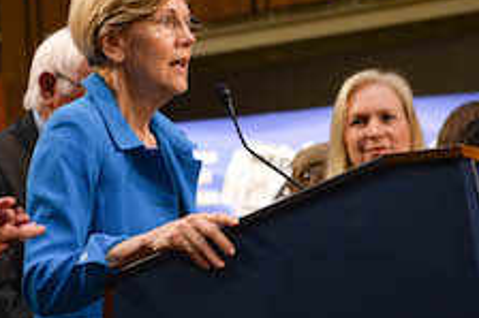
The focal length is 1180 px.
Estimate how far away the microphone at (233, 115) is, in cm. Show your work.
Edge pixels: (218, 83), (298, 189)
True size parallel to the image plane ≈ 24.5 cm
Apparent size = sqrt((298 - 218)^2 + (189 - 83)^2) = 133 px
Distance from the camera = focal length * true size / apparent size = 1180 * 24.5 / 133 = 217.4 cm
